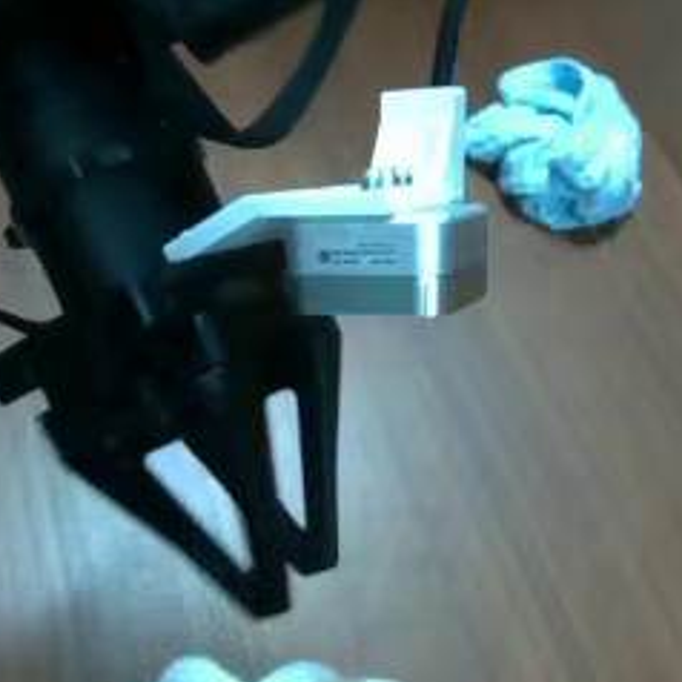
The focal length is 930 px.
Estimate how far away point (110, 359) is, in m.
0.247
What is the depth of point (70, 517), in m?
0.467
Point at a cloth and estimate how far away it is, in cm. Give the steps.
Position in the image: (557, 136)
Opposite edges: (510, 196), (619, 94)
Apparent size = sqrt((619 - 510)^2 + (196 - 94)^2) = 149 px
Real size: about 10.4 cm
Depth = focal length * real size / apparent size = 930 * 10.4 / 149 = 64.9 cm
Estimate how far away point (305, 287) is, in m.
0.231
